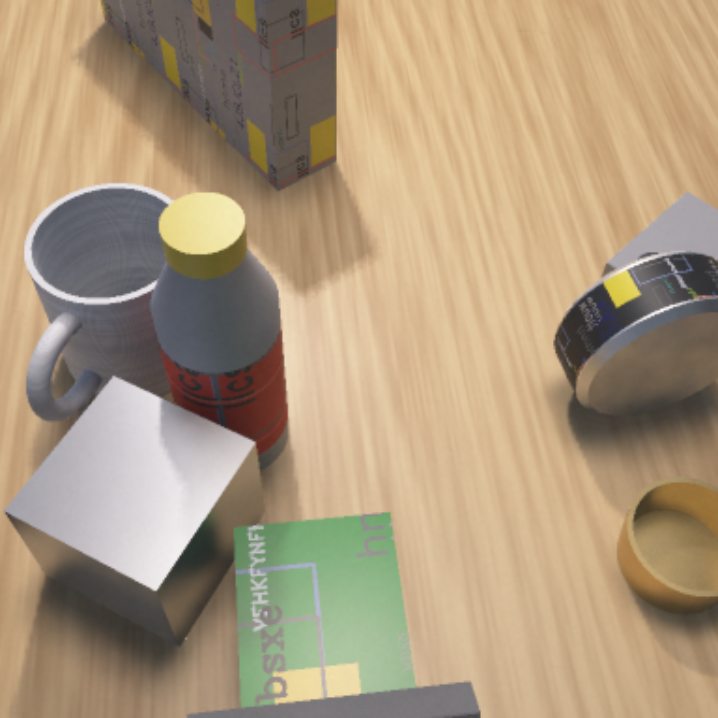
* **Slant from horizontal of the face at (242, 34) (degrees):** 90 degrees
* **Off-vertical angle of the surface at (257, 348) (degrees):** 1 degree
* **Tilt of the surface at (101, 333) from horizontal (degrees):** 90 degrees
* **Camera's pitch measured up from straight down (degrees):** 35 degrees
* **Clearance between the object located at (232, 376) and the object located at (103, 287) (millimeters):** 13 mm
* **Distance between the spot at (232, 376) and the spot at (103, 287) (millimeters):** 146 mm
